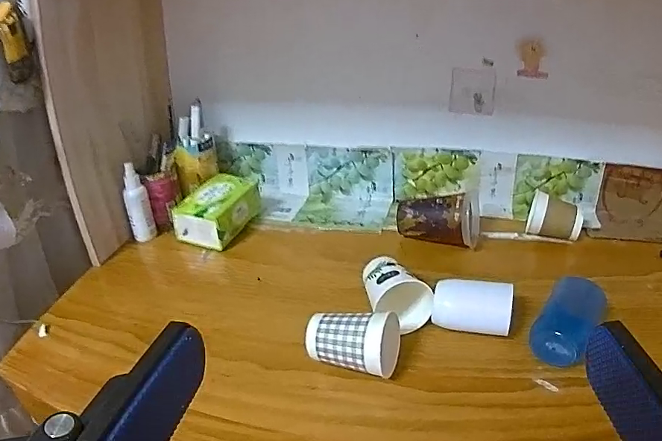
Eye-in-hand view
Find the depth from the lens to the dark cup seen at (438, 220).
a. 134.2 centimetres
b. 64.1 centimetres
b. 64.1 centimetres
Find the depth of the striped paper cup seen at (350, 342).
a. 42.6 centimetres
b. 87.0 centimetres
a. 42.6 centimetres
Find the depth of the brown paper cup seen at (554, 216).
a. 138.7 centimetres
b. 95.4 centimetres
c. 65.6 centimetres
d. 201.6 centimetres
c. 65.6 centimetres
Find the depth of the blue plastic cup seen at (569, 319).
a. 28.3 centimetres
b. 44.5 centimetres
b. 44.5 centimetres
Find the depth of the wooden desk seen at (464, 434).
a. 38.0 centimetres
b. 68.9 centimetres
a. 38.0 centimetres
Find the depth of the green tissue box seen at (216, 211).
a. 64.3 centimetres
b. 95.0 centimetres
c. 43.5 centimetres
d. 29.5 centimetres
a. 64.3 centimetres
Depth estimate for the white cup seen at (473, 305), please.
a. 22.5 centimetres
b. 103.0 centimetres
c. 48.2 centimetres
c. 48.2 centimetres
